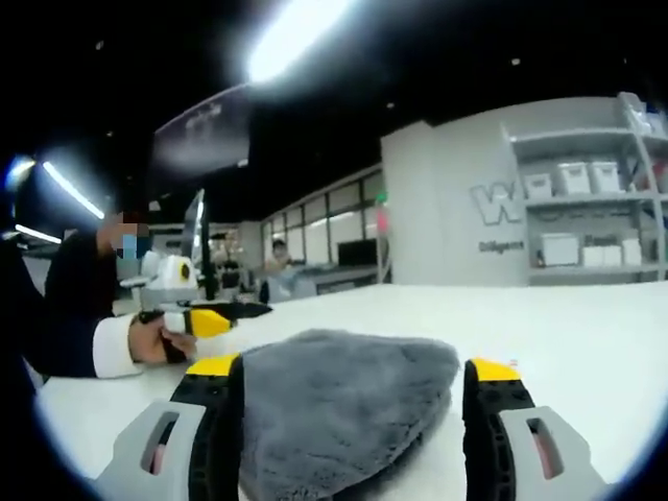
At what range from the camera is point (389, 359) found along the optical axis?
0.16 m

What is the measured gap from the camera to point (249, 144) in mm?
533

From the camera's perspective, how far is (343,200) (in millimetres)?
4456

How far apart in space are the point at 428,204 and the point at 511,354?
8.252 feet

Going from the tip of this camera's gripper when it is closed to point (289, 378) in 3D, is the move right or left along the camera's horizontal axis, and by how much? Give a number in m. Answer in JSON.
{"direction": "left", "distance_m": 0.057}

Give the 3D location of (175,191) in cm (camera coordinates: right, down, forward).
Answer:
(-62.3, -25.0, 59.8)

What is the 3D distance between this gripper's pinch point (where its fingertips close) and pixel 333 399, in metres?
0.04

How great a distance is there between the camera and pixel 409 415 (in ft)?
0.34

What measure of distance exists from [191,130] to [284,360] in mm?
845

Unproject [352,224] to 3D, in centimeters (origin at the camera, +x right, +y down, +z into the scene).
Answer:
(8.8, -69.5, 431.4)

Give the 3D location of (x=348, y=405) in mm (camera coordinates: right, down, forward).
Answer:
(0, 93, 120)

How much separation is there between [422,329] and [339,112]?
9.501 ft

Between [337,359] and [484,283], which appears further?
[484,283]

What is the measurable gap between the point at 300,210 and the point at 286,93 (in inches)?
147.05

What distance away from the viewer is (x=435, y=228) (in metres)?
2.45

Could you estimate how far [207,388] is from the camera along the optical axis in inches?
2.69

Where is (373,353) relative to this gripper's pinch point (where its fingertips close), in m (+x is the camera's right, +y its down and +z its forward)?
(0.010, 0.024, 0.050)

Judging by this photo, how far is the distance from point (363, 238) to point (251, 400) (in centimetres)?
403.1

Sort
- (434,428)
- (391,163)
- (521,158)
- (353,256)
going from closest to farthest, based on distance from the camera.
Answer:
1. (434,428)
2. (521,158)
3. (391,163)
4. (353,256)

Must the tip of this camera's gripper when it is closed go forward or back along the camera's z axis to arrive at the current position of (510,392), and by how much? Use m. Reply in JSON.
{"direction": "back", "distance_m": 0.063}

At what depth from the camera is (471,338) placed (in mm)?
308

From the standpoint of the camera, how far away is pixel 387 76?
5.764ft

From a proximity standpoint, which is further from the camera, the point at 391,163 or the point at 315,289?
the point at 391,163

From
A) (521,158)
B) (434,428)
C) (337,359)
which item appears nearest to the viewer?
(434,428)

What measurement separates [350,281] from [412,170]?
1593 millimetres

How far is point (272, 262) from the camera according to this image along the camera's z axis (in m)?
3.22

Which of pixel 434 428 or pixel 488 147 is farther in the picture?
pixel 488 147
